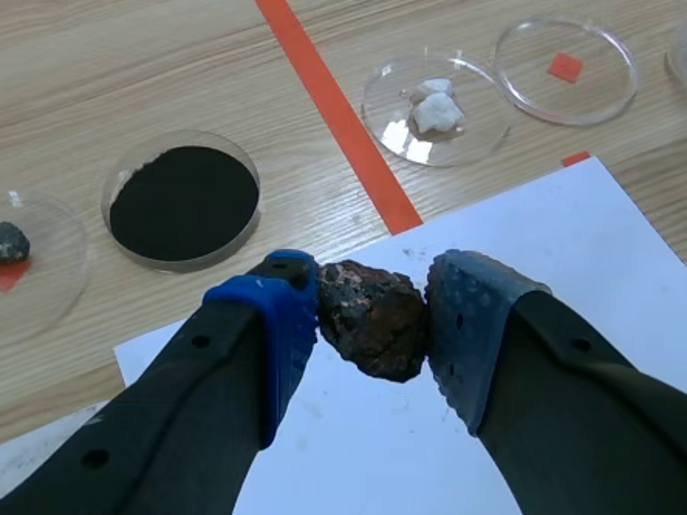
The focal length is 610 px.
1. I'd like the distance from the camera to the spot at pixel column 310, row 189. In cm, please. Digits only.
35.1
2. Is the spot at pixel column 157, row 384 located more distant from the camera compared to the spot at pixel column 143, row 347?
no
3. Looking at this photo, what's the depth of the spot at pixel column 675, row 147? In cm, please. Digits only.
37.7
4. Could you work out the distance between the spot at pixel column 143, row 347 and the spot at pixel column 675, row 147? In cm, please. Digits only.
33.0
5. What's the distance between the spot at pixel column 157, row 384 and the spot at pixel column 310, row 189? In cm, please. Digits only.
26.7
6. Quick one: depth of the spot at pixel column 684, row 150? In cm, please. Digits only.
37.6
